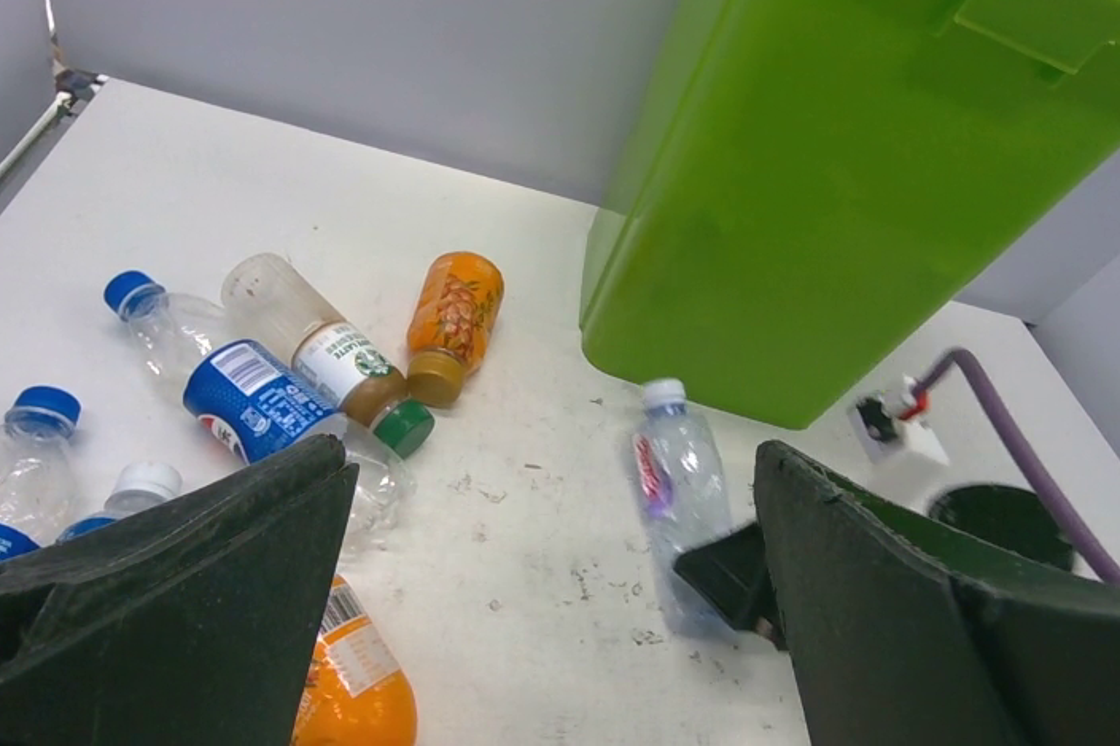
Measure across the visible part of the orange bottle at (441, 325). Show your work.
Actual span ~ 5.5 cm
Opposite edges: (414, 317), (487, 341)
Span in the image = sqrt((487 - 414)**2 + (341 - 317)**2) = 77 px
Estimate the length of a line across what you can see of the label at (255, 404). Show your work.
Actual span ~ 5.5 cm
Opposite edges: (223, 441), (287, 368)
Span in the image = sqrt((287 - 223)**2 + (441 - 368)**2) = 97 px
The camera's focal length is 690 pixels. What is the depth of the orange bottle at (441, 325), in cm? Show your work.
Distance from the camera = focal length * actual span / span in the image = 690 * 5.5 / 77 = 49.3 cm
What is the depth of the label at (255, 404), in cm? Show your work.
Distance from the camera = focal length * actual span / span in the image = 690 * 5.5 / 97 = 39.1 cm
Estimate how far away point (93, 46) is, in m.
0.607
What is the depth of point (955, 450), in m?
0.683
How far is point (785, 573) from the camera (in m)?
0.126
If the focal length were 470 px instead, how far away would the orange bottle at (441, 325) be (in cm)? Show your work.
Distance from the camera = focal length * actual span / span in the image = 470 * 5.5 / 77 = 33.6 cm
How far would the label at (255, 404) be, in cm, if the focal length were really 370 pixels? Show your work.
Distance from the camera = focal length * actual span / span in the image = 370 * 5.5 / 97 = 21.0 cm
